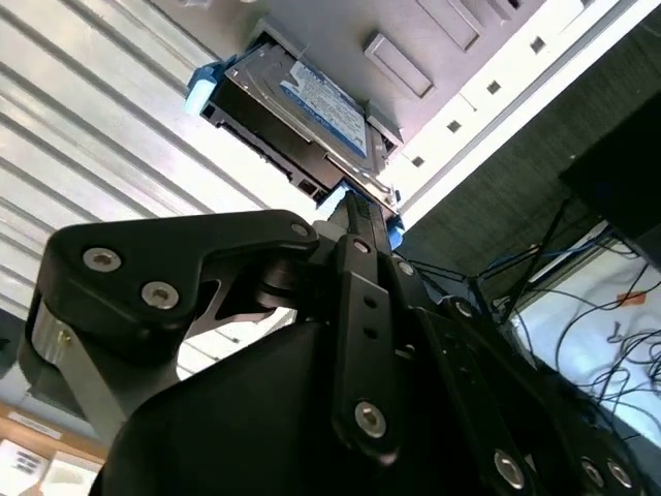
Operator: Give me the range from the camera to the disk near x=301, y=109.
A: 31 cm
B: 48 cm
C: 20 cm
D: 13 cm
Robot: C
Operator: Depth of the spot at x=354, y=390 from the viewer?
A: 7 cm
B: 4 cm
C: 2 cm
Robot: A
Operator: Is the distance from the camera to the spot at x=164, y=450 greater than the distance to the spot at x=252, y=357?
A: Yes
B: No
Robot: B
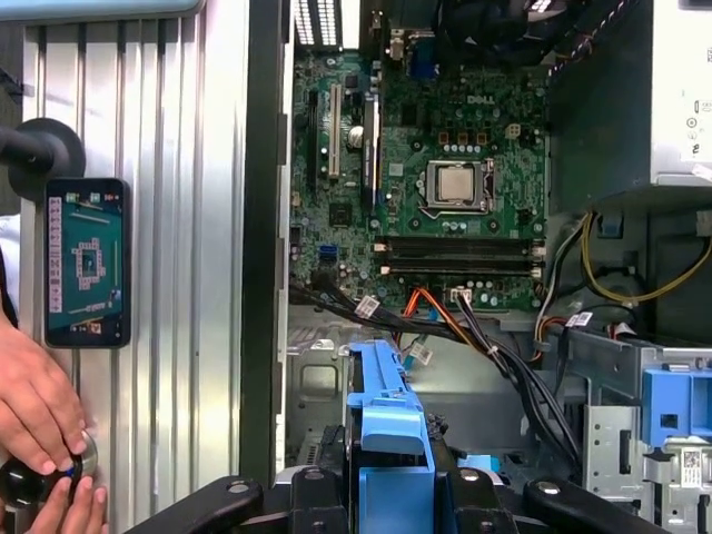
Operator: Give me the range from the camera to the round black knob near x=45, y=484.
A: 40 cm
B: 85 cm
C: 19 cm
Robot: A
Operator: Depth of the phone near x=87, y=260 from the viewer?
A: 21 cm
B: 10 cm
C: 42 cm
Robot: C
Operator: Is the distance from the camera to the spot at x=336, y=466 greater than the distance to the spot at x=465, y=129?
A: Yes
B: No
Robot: B
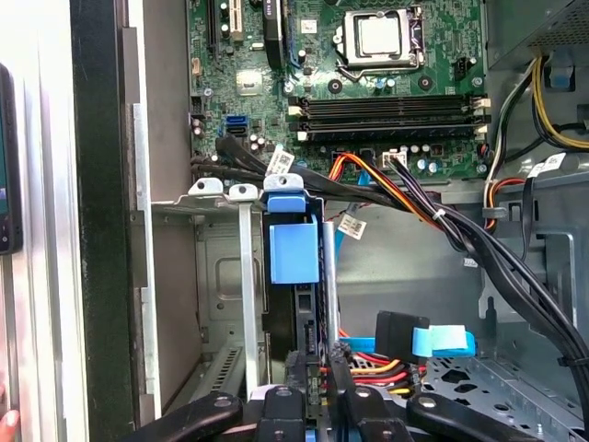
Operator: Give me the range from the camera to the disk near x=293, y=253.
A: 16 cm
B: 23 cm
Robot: A
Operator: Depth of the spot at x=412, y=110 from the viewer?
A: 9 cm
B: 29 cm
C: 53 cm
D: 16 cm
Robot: B
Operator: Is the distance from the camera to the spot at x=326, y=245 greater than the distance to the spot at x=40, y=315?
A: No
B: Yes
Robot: A
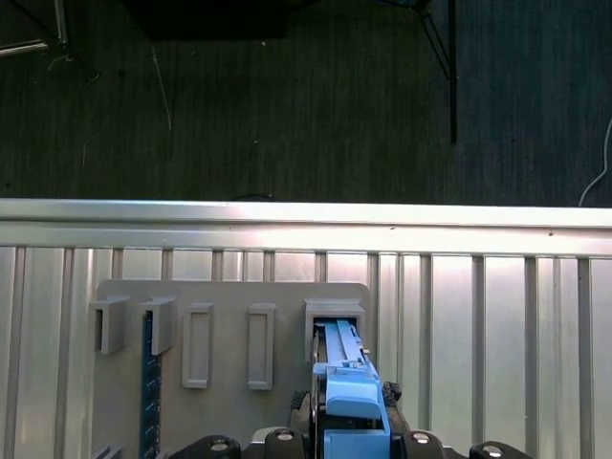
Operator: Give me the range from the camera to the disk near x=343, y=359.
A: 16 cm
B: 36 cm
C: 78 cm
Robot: A
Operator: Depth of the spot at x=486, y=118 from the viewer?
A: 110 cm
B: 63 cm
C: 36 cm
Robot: A
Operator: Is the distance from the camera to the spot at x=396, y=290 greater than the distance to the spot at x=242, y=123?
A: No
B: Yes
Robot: A
